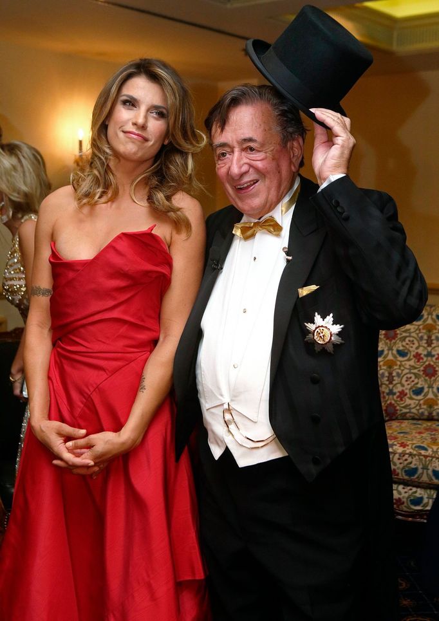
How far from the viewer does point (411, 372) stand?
431 cm

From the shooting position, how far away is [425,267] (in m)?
5.92

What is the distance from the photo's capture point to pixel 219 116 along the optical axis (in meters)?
1.95

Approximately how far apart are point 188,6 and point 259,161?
9.63ft

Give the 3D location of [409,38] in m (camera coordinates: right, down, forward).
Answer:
(1.40, -2.00, 5.32)

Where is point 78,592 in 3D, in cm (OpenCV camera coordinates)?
(-40, 80, 204)

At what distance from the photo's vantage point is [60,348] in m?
2.09

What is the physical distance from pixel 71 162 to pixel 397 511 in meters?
4.03

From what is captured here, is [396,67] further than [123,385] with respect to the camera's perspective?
Yes

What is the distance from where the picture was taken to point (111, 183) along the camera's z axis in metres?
2.10

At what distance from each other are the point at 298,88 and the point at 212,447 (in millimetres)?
975

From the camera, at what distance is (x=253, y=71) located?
21.6 ft

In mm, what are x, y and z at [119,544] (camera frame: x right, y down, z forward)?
(-274, 641, 1973)

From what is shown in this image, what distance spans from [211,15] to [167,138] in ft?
9.62

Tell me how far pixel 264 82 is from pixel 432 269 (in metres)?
2.37

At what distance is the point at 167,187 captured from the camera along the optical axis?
2.08 metres

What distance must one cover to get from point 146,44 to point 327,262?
430 cm

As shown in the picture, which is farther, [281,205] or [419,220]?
[419,220]

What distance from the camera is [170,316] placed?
2.03 meters

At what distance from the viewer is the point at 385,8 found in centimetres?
548

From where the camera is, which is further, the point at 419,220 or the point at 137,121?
the point at 419,220
